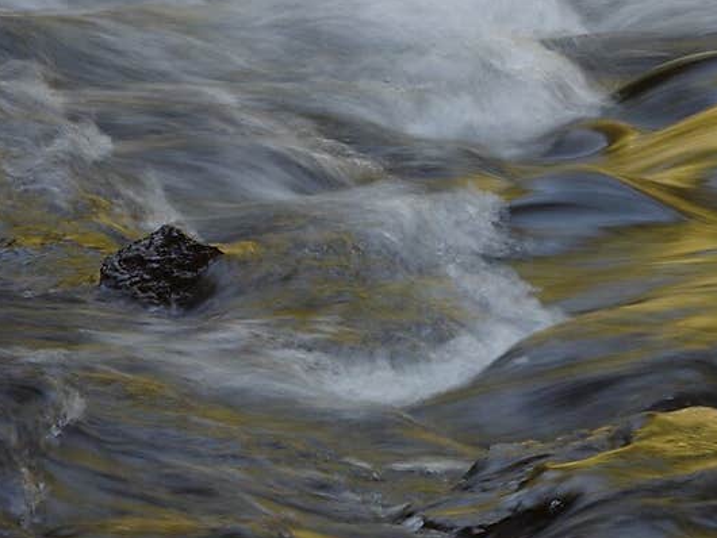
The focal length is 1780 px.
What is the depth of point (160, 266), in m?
4.352
